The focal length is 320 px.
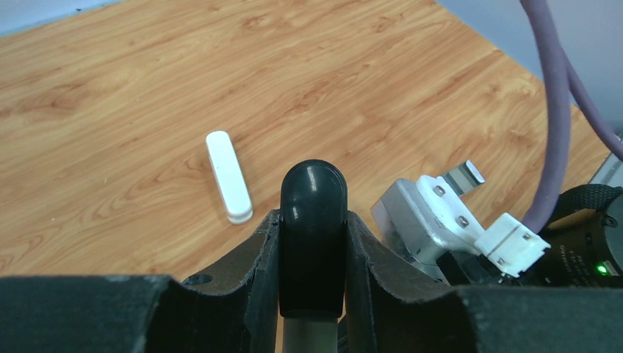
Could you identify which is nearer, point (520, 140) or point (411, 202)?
point (411, 202)

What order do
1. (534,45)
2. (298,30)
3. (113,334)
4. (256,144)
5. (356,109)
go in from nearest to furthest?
(113,334) < (256,144) < (356,109) < (298,30) < (534,45)

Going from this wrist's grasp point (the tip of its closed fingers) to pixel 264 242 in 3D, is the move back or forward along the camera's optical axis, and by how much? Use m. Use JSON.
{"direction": "back", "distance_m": 0.047}

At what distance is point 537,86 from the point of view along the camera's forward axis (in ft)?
1.88

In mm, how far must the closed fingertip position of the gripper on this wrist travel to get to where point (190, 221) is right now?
264

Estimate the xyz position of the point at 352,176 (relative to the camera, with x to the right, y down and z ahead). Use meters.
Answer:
(0.047, -0.004, 0.427)

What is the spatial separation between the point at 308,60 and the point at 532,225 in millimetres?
460

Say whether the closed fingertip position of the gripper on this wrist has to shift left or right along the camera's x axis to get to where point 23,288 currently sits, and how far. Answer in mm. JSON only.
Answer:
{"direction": "left", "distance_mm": 29}

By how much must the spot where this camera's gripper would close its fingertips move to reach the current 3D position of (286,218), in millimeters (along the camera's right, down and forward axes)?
(-11, -2, -24)

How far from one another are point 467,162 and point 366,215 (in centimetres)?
17.6

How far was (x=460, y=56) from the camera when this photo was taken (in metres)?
0.58

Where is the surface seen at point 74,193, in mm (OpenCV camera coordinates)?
(-281, 16, 363)

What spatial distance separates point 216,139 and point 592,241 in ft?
1.10

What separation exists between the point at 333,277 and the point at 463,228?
0.06 meters

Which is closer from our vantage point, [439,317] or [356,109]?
[439,317]

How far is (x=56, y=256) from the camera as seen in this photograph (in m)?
0.33

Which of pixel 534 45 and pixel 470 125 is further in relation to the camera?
pixel 534 45

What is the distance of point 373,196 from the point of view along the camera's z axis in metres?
0.42

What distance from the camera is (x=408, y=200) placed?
0.479 feet

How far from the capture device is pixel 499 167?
470mm

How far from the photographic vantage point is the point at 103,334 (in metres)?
0.03

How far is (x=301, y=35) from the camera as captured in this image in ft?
1.78

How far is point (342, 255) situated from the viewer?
0.413 ft

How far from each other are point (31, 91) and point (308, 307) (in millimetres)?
504

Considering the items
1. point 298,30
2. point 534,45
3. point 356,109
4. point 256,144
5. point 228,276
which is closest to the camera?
point 228,276

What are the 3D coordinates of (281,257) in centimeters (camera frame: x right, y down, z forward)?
(-1.4, 3.0, 12.3)

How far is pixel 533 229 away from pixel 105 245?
38.7 cm
